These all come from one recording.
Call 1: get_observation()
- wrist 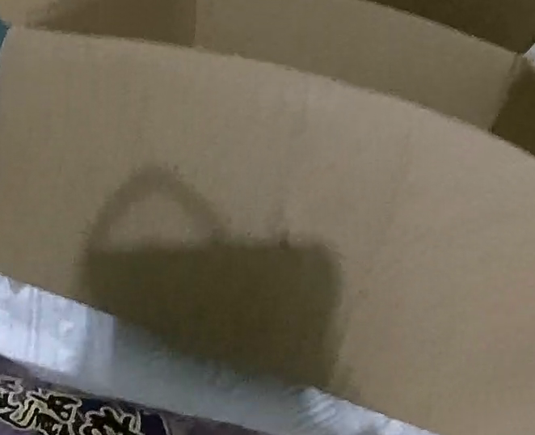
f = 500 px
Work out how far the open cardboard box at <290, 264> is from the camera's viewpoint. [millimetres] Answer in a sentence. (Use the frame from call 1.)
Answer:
That's 183 mm.
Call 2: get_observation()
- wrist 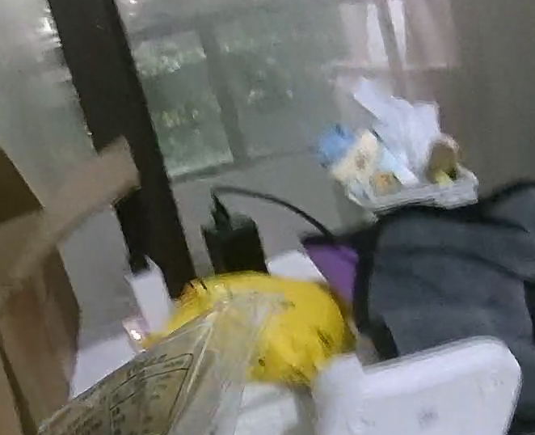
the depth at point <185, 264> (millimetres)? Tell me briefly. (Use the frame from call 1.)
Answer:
192 mm.
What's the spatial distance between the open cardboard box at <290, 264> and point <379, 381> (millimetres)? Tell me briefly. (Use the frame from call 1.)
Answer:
About 59 mm apart.
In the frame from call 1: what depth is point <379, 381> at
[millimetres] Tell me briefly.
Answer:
Looks like 186 mm.
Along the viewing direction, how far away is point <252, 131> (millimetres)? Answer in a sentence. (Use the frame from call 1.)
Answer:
Its depth is about 175 mm.
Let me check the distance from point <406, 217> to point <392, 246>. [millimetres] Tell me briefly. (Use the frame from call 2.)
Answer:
About 27 mm.
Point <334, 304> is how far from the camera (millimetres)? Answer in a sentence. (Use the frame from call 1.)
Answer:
It's 183 mm away.
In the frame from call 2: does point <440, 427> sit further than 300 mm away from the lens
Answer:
no
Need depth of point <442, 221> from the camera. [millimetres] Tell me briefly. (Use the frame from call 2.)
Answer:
327 mm.
